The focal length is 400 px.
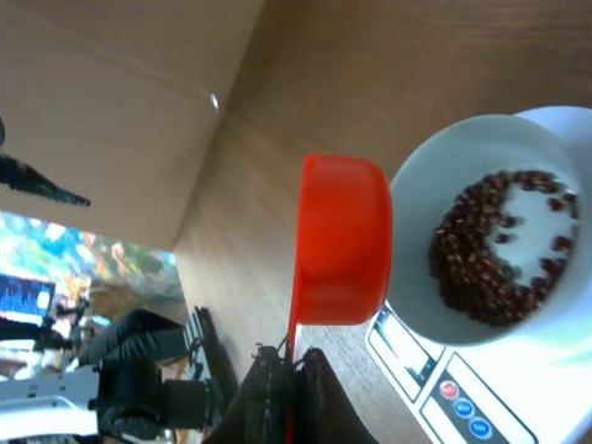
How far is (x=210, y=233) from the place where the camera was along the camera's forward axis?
80.5 cm

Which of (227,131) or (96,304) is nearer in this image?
(227,131)

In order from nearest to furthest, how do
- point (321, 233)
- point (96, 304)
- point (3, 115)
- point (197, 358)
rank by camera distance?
point (321, 233), point (197, 358), point (3, 115), point (96, 304)

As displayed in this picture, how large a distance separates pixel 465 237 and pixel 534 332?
65 mm

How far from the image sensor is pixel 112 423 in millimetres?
459

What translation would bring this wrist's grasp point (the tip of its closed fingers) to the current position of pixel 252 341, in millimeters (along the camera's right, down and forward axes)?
(-60, 127, 451)

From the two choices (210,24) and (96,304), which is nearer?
(210,24)

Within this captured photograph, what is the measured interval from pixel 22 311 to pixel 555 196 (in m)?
2.538

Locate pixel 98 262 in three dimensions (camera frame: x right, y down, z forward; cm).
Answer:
(-129.4, 26.2, 261.9)

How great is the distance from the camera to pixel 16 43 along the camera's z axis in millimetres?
775

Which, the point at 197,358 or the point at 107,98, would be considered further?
the point at 107,98

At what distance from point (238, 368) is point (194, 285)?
0.288 m

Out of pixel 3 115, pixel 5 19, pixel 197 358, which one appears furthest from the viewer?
pixel 3 115

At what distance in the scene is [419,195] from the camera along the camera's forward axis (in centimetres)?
25.7

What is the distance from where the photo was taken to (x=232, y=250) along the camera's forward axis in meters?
0.686

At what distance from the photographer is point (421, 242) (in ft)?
0.853

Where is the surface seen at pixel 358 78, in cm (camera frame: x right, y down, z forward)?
(7.5, -17.3, 48.1)

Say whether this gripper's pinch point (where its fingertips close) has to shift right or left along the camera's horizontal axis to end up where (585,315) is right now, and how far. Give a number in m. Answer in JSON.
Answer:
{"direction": "right", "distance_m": 0.136}

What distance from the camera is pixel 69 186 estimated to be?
2.973 ft

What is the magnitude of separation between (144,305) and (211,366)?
2.294 meters

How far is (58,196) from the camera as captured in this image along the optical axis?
0.937 ft

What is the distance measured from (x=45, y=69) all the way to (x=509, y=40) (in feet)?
2.800

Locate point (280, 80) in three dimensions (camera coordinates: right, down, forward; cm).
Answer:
(-2.6, -24.3, 68.8)

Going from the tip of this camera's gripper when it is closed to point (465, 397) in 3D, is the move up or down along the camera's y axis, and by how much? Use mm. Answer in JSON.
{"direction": "down", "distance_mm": 75}

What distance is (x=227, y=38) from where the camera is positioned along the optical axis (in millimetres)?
886

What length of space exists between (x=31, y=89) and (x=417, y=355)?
893 millimetres

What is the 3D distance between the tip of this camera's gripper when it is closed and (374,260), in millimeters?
32
